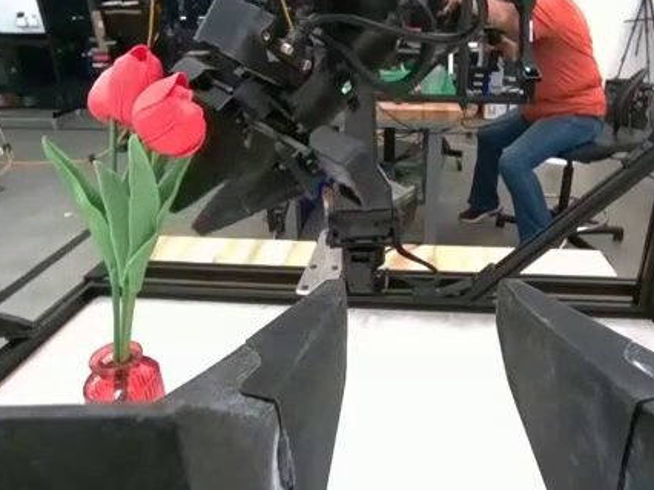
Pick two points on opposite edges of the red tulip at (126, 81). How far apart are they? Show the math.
Physical size ≈ 5.6 cm
Endpoints: (101, 121), (148, 48)
Size in the image = √((148 − 101)² + (121 − 48)²) = 87 px
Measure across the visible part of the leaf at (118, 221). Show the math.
Physical size ≈ 6.1 cm
Endpoints: (108, 168), (127, 260)
Size in the image = √((127 − 108)² + (260 − 168)²) = 94 px
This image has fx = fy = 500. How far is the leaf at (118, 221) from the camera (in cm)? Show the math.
Depth = focal length × physical size / size in the image = 500 × 6.1 / 94 = 32.4 cm
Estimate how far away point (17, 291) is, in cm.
221.4
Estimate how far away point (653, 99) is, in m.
3.571
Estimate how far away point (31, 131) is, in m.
4.670
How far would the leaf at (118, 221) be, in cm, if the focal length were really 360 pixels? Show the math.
Depth = focal length × physical size / size in the image = 360 × 6.1 / 94 = 23.4 cm
